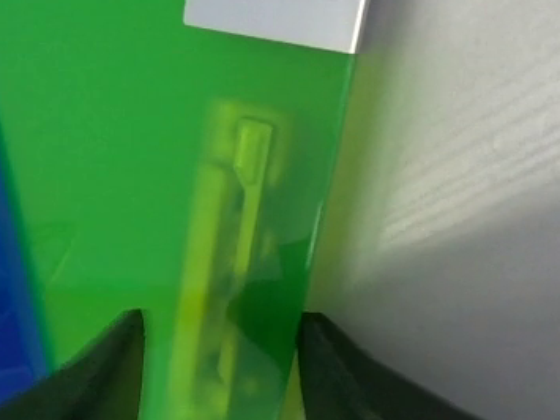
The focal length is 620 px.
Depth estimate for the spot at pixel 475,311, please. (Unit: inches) Roughly 5 inches.
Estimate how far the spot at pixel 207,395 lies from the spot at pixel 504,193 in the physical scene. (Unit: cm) Roughly 9 centimeters.
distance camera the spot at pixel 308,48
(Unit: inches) Roughly 5 inches.
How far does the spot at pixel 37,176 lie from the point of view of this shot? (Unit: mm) Roughly 201 millimeters.
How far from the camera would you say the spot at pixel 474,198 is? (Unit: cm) Roughly 12 centimeters.
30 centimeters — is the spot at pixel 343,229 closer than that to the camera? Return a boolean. True
